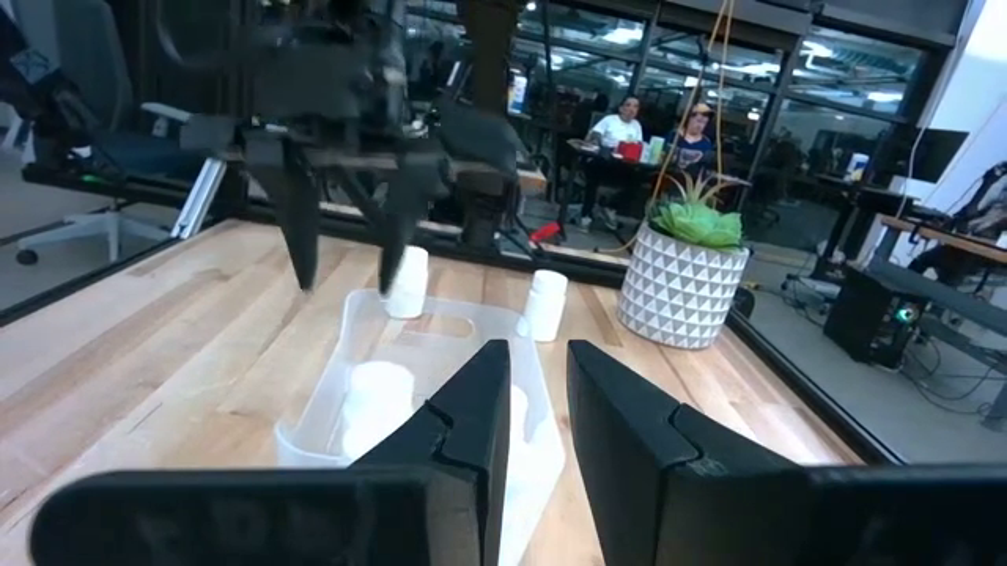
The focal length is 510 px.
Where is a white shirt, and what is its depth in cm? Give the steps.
Location: (617, 131)
Edge pixels: (590, 131), (641, 131)
Apparent size = 641 - 590 = 51 px
Physical size ≈ 34.1 cm
Depth = focal length × physical size / apparent size = 510 × 34.1 / 51 = 341.0 cm
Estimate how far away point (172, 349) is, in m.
0.414
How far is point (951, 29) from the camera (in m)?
3.640
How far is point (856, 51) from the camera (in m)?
3.772
